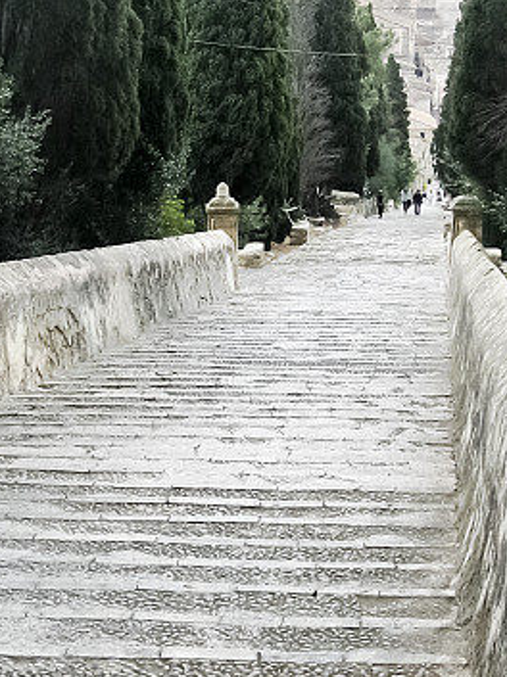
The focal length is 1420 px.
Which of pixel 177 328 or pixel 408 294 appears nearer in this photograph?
pixel 177 328

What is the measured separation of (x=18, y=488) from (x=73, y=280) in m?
4.05

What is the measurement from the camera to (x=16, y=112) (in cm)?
1580

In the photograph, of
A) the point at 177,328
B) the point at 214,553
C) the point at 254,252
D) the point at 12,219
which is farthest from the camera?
the point at 254,252

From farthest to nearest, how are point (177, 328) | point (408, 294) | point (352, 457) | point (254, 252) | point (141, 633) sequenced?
point (254, 252), point (408, 294), point (177, 328), point (352, 457), point (141, 633)

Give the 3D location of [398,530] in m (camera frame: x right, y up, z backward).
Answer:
(0.51, -0.67, -5.02)

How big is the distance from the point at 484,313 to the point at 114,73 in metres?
10.00

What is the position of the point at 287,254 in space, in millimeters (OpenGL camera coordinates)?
(675, 1698, -28506)

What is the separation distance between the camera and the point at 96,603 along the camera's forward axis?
13.8 ft

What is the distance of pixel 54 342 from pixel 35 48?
7522 mm

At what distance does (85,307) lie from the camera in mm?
9846

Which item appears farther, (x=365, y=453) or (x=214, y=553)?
(x=365, y=453)

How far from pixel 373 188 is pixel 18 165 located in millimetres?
52105

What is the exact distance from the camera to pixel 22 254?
15.1 metres

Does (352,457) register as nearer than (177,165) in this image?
Yes

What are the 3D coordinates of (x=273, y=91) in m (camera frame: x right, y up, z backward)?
(0.40, 4.86, -27.77)

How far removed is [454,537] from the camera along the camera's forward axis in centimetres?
488

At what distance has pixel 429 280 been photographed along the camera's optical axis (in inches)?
862

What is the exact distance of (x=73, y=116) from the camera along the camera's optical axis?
1594cm

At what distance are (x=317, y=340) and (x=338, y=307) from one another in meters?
4.24

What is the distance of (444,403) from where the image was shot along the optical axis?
7.83 m

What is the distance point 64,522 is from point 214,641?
1309 mm

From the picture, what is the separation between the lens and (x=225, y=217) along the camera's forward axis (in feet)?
72.7
